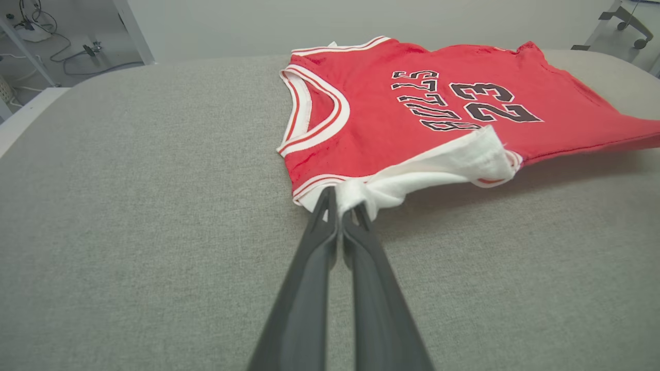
Of the point at (126, 149) and the point at (608, 117), which has the smaller depth?
1: the point at (126, 149)
2: the point at (608, 117)
Answer: 1: the point at (126, 149)
Given the point at (191, 43) and the point at (183, 345), return the one farther from the camera.
1: the point at (191, 43)
2: the point at (183, 345)
Answer: 1: the point at (191, 43)
Which is nearer to the camera, would you say: the point at (465, 257) or the point at (101, 116)?
1: the point at (101, 116)
2: the point at (465, 257)
Answer: 2: the point at (465, 257)
I'm checking: the point at (575, 69) further than 27 inches from the camera?
1: No
2: Yes
Answer: 1: No
In the actual world, the point at (608, 117) is how far from the point at (183, 345)?
1: 19.9 inches
2: 12.2 inches
Answer: 1: 19.9 inches
